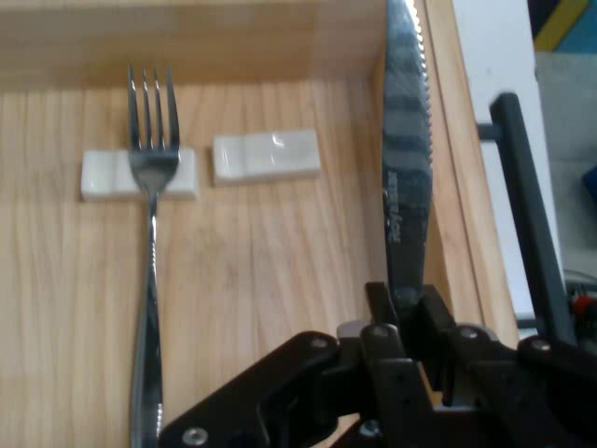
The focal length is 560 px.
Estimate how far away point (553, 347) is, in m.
0.135
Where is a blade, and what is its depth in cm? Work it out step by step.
Position in the image: (407, 134)
Edge pixels: (382, 157), (430, 157)
Apparent size = 430 - 382 = 48 px
True size ~ 1.4 cm
Distance = focal length * true size / apparent size = 560 * 1.4 / 48 = 16.3 cm
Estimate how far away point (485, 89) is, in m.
0.479
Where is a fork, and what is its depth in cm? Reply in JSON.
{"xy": [154, 163], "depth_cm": 38.4}
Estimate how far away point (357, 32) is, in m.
0.390
